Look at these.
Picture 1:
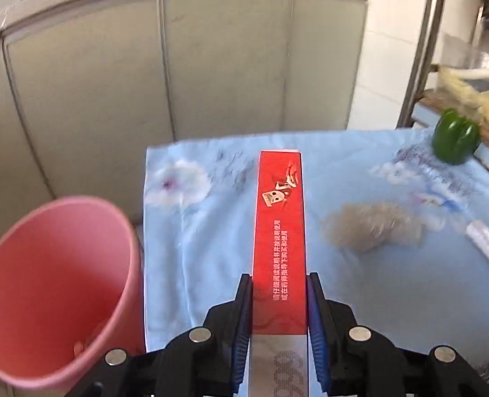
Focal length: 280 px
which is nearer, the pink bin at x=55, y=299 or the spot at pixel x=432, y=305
The nearer one is the spot at pixel x=432, y=305.
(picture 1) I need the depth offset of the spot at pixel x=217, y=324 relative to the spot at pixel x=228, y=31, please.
Just about -58.7 cm.
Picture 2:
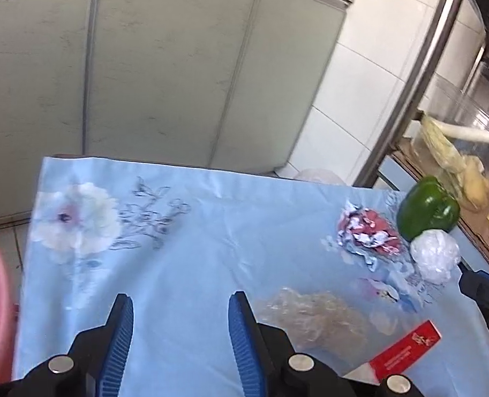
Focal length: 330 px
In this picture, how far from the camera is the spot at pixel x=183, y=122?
It's about 85.6 cm away.
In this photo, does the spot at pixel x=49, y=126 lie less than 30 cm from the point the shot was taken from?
no
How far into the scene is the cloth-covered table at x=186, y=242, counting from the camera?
27.9 cm from the camera.
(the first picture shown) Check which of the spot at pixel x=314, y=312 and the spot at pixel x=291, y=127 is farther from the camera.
The farther one is the spot at pixel x=291, y=127.
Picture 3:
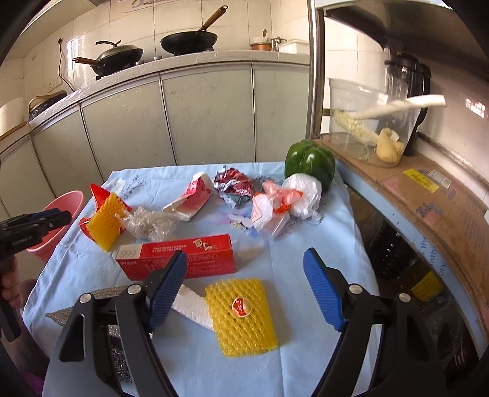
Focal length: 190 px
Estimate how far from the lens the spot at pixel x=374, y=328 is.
Estimated at 12.6 cm.
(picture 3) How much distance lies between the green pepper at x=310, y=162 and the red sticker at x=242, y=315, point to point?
I get 22.0 cm.
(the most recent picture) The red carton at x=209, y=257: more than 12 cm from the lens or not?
yes
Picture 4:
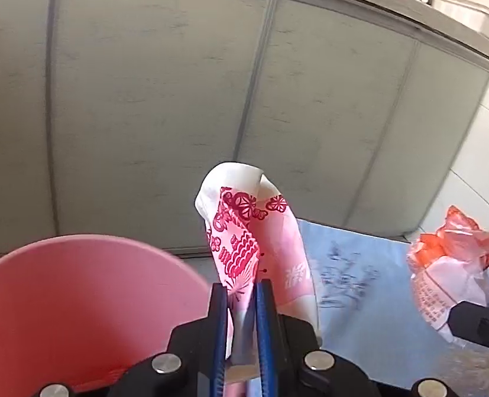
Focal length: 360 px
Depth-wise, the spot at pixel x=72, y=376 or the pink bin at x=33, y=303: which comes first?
The pink bin at x=33, y=303, it seems.
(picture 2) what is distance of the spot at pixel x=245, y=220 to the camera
It's 32.4 cm away.
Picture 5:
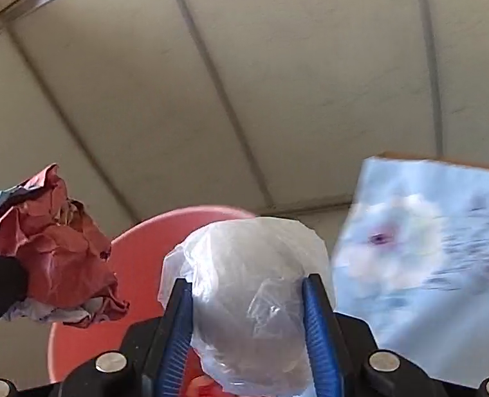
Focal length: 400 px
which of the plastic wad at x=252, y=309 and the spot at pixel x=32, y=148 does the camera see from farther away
the spot at pixel x=32, y=148
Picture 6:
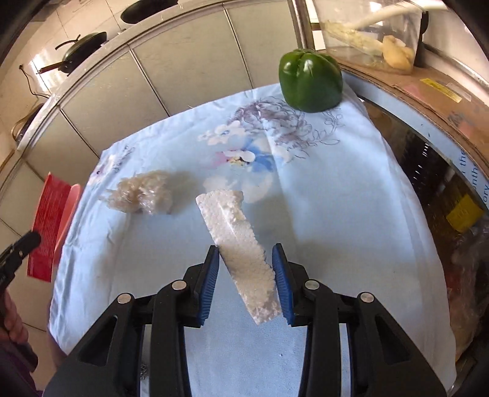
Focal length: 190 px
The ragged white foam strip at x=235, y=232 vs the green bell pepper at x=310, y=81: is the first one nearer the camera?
yes
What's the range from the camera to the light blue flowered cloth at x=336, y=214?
About 14.1 cm.
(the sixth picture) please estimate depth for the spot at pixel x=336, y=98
About 20.1 cm.
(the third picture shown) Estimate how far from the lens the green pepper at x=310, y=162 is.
26.1 cm.
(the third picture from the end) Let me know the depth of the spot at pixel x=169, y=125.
70.3 cm or so.
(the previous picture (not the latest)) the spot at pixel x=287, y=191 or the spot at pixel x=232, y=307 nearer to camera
the spot at pixel x=232, y=307
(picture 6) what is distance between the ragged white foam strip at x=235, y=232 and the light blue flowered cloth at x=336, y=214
~8.4 cm
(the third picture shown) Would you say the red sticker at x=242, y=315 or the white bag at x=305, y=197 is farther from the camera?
The farther one is the white bag.
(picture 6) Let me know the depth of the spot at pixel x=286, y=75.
19.2 cm.
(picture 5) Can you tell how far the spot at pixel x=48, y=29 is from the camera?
67.2 cm.
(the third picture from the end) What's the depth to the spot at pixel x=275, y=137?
Estimated at 80.3 cm.
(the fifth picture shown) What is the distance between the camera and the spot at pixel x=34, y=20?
Close to 65.6 cm.
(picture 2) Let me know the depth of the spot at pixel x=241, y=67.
It's about 84.6 cm away.
